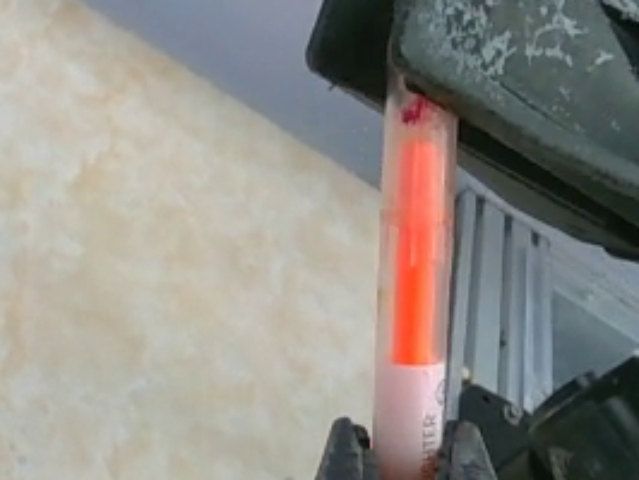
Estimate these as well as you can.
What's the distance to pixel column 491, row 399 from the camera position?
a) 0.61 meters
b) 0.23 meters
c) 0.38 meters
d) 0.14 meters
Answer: a
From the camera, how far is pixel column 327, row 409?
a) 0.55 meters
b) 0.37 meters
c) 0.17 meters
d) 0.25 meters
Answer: a
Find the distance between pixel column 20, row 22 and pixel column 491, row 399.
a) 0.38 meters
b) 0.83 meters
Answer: a
